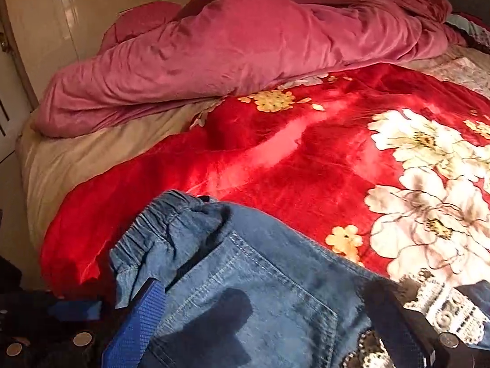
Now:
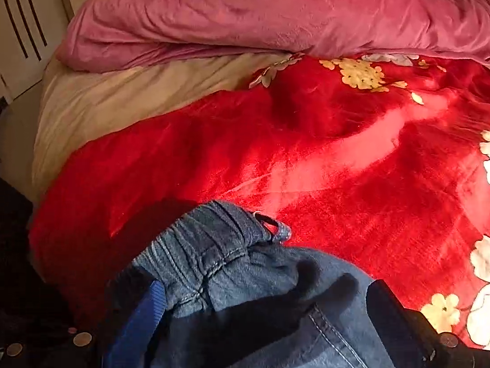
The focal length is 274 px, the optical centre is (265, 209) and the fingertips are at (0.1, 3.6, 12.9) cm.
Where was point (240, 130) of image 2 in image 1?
[185, 158]
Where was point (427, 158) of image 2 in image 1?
[321, 145]
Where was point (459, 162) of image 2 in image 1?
[347, 140]
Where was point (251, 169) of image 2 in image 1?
[194, 180]
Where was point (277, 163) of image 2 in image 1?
[211, 173]
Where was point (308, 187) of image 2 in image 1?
[235, 184]
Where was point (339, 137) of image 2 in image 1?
[252, 147]
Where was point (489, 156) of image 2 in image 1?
[378, 131]
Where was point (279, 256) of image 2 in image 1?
[208, 209]
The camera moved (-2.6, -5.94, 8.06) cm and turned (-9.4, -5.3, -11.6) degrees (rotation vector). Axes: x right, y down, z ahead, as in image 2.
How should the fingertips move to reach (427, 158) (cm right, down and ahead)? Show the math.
Same point in image 1: (321, 145)
Lens distortion: too large to triangulate
Estimated depth ≈ 19.7 cm
Right of the camera ≈ 13.6 cm
Down from the camera ≈ -4.3 cm
Offset = (right, down, depth) - fingertips = (13.6, -4.3, 19.7) - (0.1, 3.6, 12.9) = (13.5, -7.9, 6.8) cm
Would closing now pinch that exact spot? no
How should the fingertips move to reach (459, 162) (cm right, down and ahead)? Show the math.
Same point in image 1: (347, 140)
Lens distortion: too large to triangulate
Estimated depth ≈ 18.6 cm
Right of the camera ≈ 16.3 cm
Down from the camera ≈ -4.0 cm
Offset = (right, down, depth) - fingertips = (16.3, -4.0, 18.6) - (0.1, 3.6, 12.9) = (16.2, -7.6, 5.7) cm
Would closing now pinch that exact spot? no
